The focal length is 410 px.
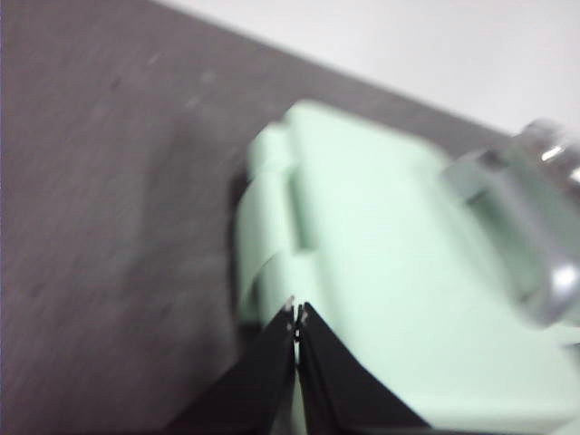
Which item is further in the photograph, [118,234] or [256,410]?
[118,234]

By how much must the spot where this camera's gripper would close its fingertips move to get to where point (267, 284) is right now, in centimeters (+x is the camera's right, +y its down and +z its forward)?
(-1.7, 0.6, 9.8)

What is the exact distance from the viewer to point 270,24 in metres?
0.650

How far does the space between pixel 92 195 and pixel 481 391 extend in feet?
0.919

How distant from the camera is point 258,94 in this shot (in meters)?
0.542

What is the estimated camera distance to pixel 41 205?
28.0 centimetres

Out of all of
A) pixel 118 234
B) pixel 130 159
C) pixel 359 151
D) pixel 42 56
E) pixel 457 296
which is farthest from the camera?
pixel 42 56

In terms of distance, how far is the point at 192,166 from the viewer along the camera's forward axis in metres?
0.377

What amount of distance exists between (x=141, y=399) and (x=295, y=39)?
601 millimetres

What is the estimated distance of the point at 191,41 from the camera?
0.576 m

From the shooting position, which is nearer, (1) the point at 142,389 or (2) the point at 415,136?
(1) the point at 142,389

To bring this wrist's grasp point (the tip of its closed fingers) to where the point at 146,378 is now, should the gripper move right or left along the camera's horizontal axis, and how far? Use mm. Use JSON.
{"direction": "left", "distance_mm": 84}

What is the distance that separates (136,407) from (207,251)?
12.2 cm

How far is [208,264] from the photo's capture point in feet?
0.995

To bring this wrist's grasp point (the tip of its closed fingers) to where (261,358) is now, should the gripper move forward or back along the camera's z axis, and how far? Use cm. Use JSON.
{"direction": "back", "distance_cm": 3.5}

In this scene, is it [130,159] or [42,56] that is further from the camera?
[42,56]

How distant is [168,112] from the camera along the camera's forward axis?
42.5 cm

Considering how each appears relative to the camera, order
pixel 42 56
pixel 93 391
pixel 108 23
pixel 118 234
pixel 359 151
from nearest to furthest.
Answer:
1. pixel 93 391
2. pixel 118 234
3. pixel 359 151
4. pixel 42 56
5. pixel 108 23

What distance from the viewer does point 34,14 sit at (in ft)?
1.503

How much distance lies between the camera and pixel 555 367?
0.231 meters

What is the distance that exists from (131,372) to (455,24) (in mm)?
719

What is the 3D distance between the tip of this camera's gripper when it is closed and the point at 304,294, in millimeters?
84

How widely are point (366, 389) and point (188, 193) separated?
0.297m

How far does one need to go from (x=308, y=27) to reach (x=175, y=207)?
0.459 metres

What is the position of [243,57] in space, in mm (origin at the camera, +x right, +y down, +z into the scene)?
(-79, -237, 610)

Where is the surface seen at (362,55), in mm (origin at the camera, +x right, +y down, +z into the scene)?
(114, -279, 709)

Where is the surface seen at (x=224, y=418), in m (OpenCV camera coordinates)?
(-0.012, 0.034, 0.070)
